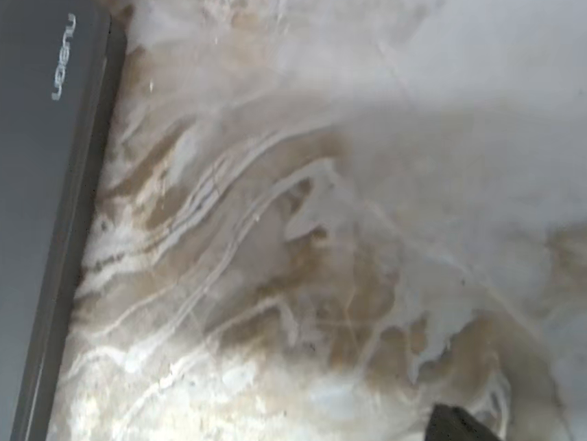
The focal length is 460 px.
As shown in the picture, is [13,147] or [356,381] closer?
[13,147]

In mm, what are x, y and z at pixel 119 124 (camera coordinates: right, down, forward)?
(-68, -35, 168)

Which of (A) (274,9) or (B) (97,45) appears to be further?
(A) (274,9)

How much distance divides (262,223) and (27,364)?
9.1 cm

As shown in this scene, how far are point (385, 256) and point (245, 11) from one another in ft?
0.317

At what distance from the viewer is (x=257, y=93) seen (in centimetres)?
16.7

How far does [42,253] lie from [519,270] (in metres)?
0.157

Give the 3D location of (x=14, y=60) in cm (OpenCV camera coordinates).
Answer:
(-9.7, -5.1, 14.2)

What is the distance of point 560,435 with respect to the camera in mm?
169

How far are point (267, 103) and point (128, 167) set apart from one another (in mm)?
58

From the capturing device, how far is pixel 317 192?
16.8cm

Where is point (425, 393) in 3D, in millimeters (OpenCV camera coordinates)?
(41, 52, 169)

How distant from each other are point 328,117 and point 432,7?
0.050 metres

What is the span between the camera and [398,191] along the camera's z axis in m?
0.168

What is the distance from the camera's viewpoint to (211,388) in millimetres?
170

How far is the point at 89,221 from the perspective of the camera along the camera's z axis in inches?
6.53

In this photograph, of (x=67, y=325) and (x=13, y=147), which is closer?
(x=13, y=147)

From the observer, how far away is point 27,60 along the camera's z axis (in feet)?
0.465

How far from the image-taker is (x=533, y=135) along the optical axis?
16.7cm

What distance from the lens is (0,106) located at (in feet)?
0.467

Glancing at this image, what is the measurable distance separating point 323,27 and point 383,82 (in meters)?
0.029
